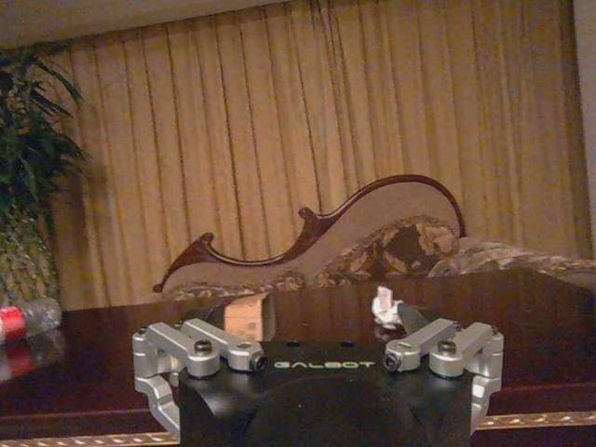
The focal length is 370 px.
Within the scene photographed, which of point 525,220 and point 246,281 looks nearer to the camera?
point 246,281

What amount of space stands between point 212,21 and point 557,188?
99.42 inches

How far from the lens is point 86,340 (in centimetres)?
60.5

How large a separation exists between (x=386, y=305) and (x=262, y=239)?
79.81 inches

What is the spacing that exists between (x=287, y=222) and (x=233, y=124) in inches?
29.82

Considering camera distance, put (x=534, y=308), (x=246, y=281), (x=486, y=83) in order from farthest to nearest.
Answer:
(x=486, y=83) > (x=246, y=281) > (x=534, y=308)

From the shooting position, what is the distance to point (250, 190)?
2493 mm

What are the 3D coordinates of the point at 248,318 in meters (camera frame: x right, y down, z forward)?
(-0.063, 0.126, 0.497)

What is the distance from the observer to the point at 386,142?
239.5 centimetres

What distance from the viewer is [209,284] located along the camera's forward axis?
179.5 cm

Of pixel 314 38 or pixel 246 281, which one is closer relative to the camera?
pixel 246 281

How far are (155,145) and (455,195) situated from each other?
205.2 cm

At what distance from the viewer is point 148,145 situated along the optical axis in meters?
2.52

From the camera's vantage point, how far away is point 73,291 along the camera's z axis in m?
2.64

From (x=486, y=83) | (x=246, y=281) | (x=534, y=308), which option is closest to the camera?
(x=534, y=308)

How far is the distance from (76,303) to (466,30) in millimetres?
3247

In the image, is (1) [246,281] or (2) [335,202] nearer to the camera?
(1) [246,281]

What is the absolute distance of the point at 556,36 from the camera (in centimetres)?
229.1

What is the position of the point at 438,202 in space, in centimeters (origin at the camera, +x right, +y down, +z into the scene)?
(73.0, -12.0, 185.3)

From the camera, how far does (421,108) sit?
2368mm

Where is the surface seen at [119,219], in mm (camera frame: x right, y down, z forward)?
(-1243, -48, 2578)

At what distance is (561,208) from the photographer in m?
2.34

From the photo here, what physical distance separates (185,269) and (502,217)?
203.6 centimetres
